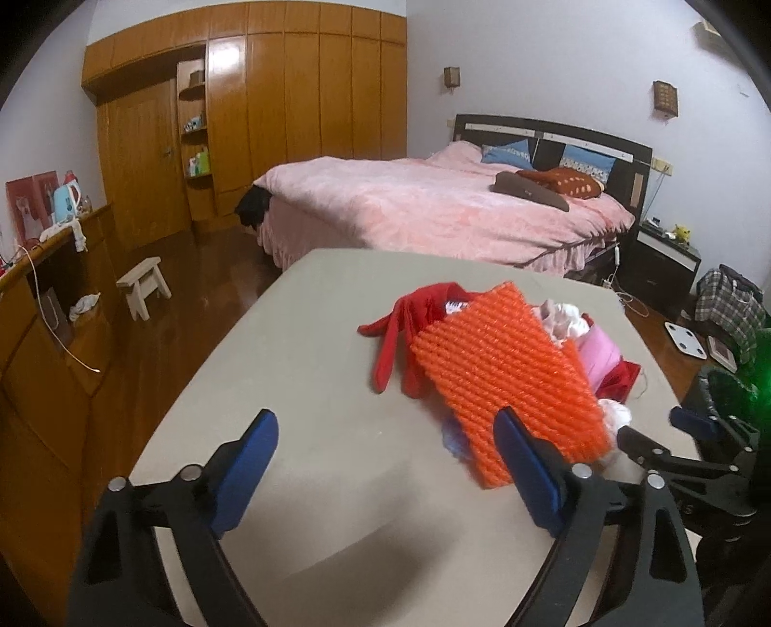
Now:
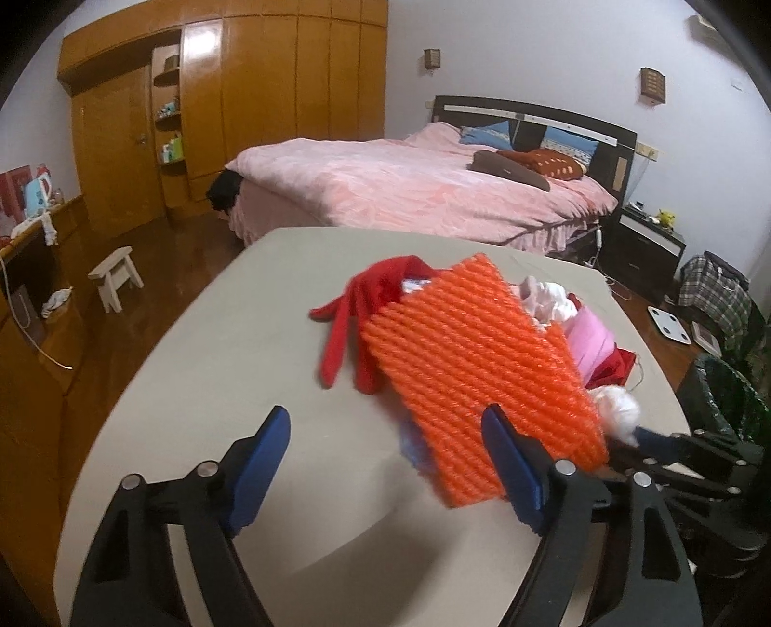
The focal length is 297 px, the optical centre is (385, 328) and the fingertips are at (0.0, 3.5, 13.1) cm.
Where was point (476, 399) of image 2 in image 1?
[505, 399]
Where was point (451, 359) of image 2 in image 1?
[485, 368]
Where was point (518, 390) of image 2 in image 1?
[538, 392]
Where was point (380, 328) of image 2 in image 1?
[426, 342]
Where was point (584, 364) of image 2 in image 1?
[593, 373]
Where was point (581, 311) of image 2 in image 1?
[592, 328]
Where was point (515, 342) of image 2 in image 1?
[537, 354]
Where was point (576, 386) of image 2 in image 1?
[584, 388]
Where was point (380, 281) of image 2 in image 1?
[425, 304]
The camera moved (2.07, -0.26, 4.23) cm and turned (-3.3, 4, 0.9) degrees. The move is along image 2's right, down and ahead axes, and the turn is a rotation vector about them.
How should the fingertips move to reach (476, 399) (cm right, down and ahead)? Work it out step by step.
Match in image 1: (505, 399)
Lens distortion: too large to triangulate
Depth by eye ≈ 16.1 cm
Right of the camera ≈ 5.2 cm
Down from the camera ≈ 4.0 cm
From the fingertips = (right, down, depth) - fingertips = (5.2, 4.0, 16.1) - (0.0, 3.5, 13.1) = (5.2, 0.5, 3.0) cm
If I closed now, would that point be between the fingertips? no
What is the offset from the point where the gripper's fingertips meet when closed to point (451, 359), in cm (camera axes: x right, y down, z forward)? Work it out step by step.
Match in image 1: (485, 368)
Lens distortion: too large to triangulate
Depth by eye ≈ 17.4 cm
Right of the camera = (x - centre x) * depth / focal length = (451 - 385) * 17.4 / 297 = 3.9 cm
Down from the camera = (y - centre y) * depth / focal length = (359 - 328) * 17.4 / 297 = 1.8 cm
From the fingertips = (right, down, depth) - fingertips = (3.9, 1.8, 17.4) - (0.0, 3.5, 13.1) = (3.9, -1.7, 4.3) cm
If I closed now, would that point be between the fingertips? no
